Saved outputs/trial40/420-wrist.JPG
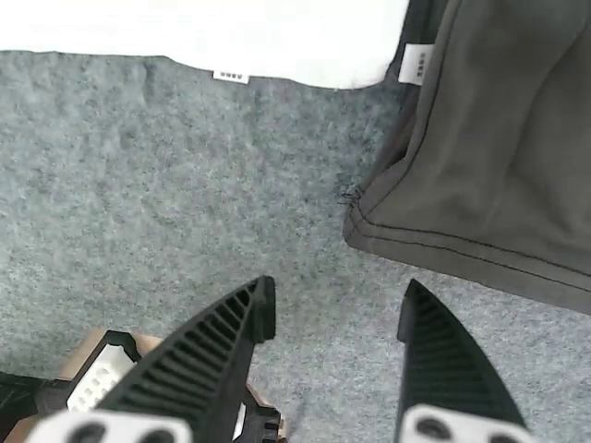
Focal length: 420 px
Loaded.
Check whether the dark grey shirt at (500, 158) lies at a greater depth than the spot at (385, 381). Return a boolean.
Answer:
False
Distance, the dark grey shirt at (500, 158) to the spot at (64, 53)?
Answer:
184 millimetres
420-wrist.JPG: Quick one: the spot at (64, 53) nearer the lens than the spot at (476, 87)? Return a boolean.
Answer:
False
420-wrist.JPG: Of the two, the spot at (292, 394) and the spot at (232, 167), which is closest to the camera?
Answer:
The spot at (232, 167)
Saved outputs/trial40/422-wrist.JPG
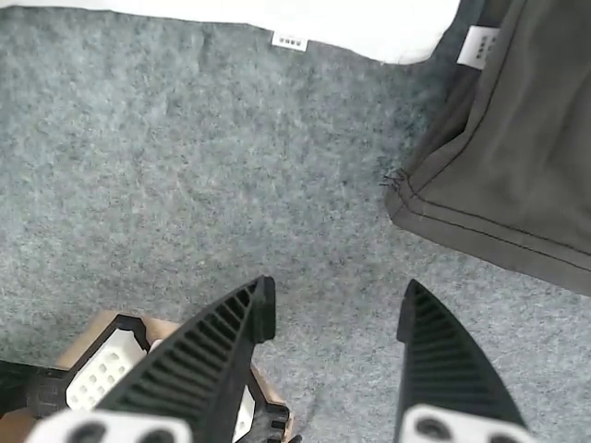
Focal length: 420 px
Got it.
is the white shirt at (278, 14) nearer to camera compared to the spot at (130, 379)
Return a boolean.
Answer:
False
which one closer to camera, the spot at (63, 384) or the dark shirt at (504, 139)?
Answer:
The dark shirt at (504, 139)
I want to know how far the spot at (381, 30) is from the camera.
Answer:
174 millimetres
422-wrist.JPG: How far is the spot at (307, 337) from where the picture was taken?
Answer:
244 millimetres
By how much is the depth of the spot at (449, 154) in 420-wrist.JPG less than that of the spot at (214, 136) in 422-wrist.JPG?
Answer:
38 millimetres
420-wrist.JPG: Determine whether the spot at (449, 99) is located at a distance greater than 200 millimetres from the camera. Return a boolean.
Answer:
False
